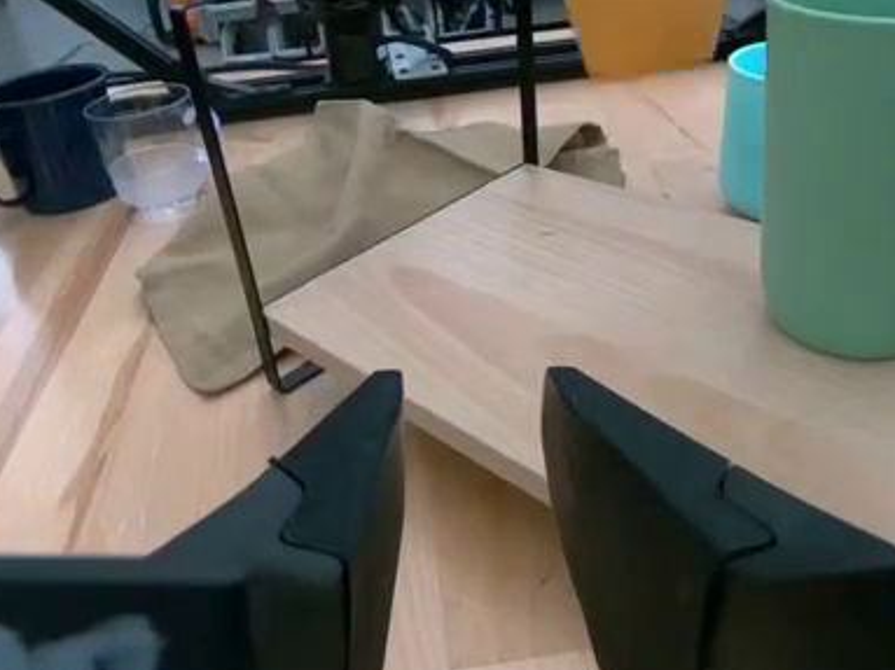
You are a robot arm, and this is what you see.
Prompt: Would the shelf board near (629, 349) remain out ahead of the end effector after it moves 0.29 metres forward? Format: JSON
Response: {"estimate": false}

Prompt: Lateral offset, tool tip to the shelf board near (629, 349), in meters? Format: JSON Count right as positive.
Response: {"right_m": 0.079}

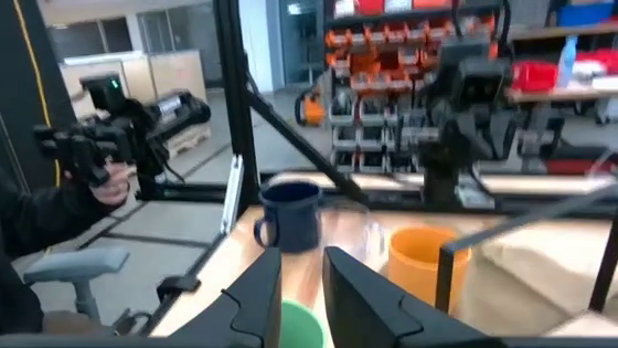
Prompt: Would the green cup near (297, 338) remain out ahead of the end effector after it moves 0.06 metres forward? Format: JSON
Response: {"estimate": true}

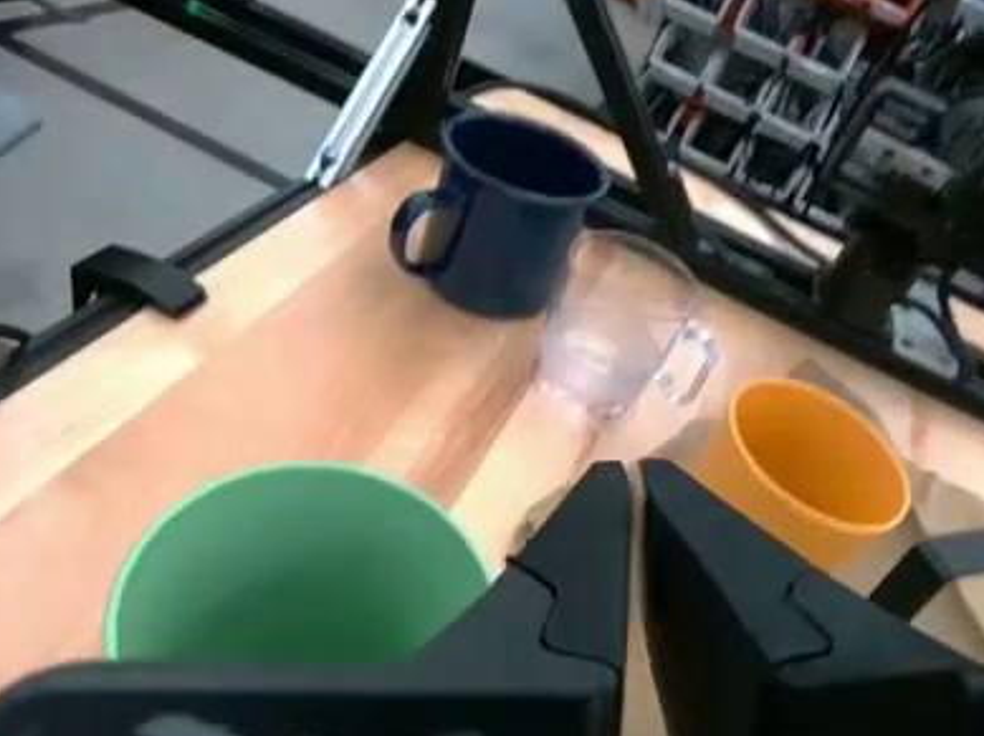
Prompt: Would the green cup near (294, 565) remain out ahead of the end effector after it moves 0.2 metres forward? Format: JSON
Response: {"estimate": false}

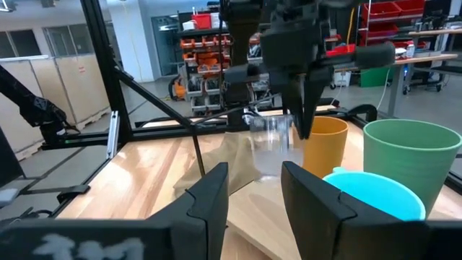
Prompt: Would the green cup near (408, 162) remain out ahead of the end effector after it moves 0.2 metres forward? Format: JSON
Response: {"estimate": false}

